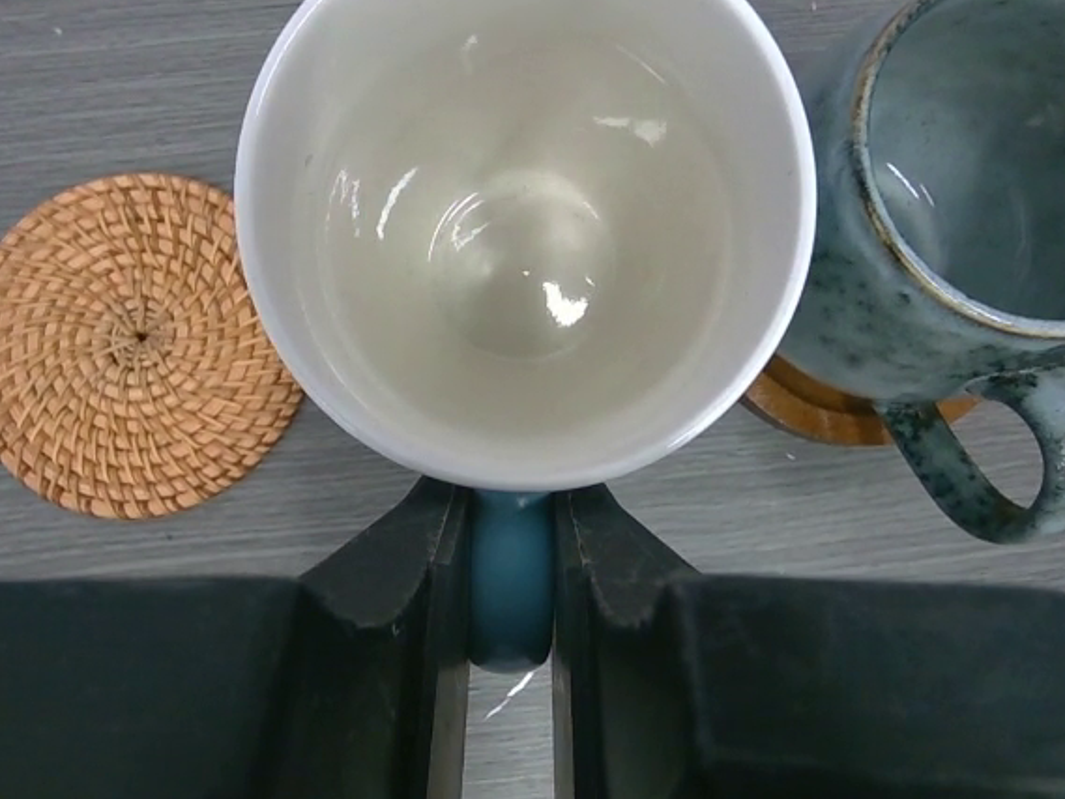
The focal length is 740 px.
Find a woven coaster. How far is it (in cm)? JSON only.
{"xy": [128, 382], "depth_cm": 22.3}
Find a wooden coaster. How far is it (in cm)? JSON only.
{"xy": [788, 399], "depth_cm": 22.4}
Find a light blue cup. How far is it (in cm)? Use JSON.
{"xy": [962, 120], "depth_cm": 20.8}
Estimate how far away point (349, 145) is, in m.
0.113
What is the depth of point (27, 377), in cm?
22.1
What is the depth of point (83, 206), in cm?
22.8
